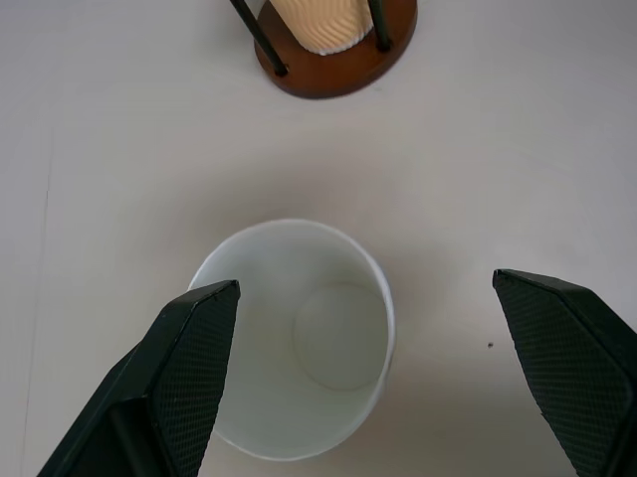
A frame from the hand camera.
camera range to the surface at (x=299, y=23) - 8 inches
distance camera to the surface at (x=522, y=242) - 7 inches
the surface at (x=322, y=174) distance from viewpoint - 9 inches
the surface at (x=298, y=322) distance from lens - 8 inches
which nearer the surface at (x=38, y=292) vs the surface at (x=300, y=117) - the surface at (x=300, y=117)
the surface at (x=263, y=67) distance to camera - 9 inches
